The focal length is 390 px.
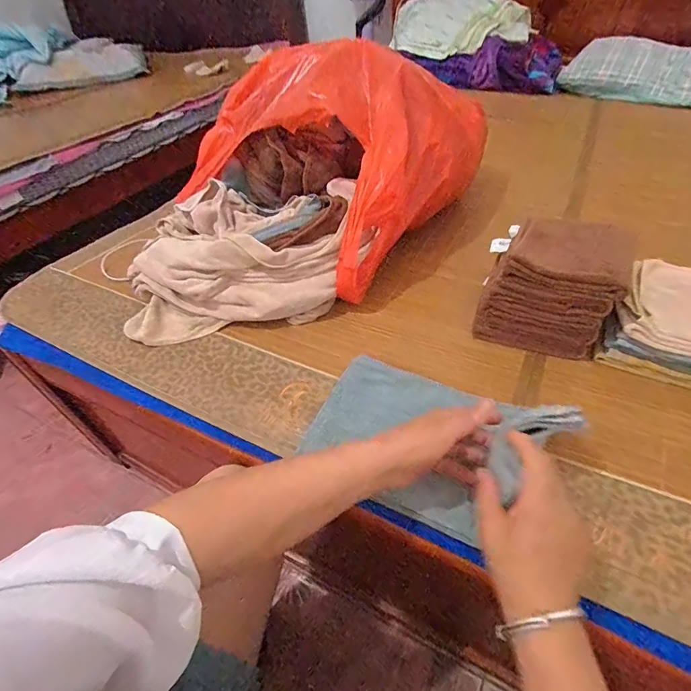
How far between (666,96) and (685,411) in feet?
4.078

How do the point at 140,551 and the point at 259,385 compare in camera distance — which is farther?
the point at 259,385

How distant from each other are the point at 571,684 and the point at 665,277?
1.635ft

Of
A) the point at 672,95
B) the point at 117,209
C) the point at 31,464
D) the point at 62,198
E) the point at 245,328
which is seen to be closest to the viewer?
the point at 245,328

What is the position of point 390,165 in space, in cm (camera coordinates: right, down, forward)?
(6.4, -25.9, 56.0)

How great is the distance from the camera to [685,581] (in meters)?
0.352

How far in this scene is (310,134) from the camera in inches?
25.73

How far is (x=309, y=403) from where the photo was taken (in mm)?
528

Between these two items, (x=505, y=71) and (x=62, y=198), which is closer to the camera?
(x=505, y=71)

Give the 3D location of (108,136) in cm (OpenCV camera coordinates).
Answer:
(-84.8, -74.9, 139.6)

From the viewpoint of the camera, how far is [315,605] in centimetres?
76.3

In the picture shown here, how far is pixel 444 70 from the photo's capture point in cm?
141.6

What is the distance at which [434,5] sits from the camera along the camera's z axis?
1.486 m

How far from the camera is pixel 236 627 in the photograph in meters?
0.450

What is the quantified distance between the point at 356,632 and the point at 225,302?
653mm

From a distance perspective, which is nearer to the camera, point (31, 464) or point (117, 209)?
point (31, 464)

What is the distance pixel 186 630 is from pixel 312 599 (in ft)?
1.805

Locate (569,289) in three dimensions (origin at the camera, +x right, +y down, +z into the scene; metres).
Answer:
(0.270, -0.068, 0.470)

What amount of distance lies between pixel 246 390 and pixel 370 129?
17.00 inches

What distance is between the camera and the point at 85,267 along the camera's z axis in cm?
82.5

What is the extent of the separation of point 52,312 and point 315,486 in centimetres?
63.2

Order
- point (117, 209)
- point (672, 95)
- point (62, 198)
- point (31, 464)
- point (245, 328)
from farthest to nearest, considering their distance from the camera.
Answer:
1. point (117, 209)
2. point (62, 198)
3. point (672, 95)
4. point (31, 464)
5. point (245, 328)

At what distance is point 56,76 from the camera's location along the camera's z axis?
1.907 meters
